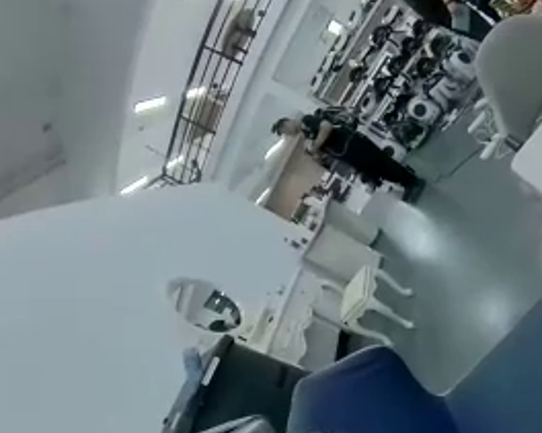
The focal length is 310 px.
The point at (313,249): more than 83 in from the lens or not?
Yes.
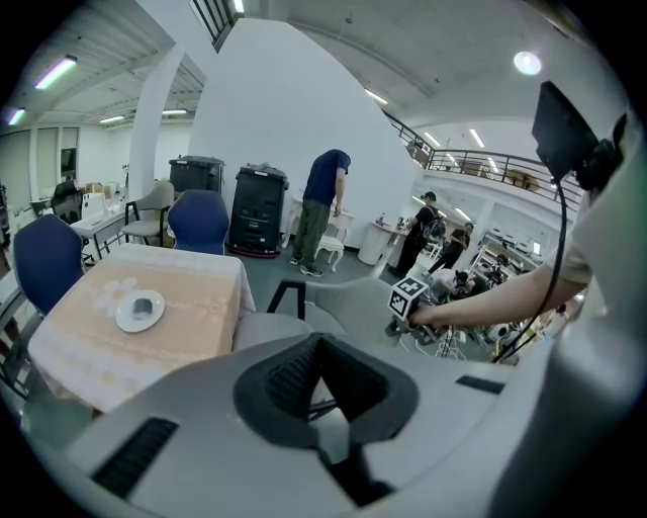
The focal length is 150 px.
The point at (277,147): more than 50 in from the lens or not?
Yes.
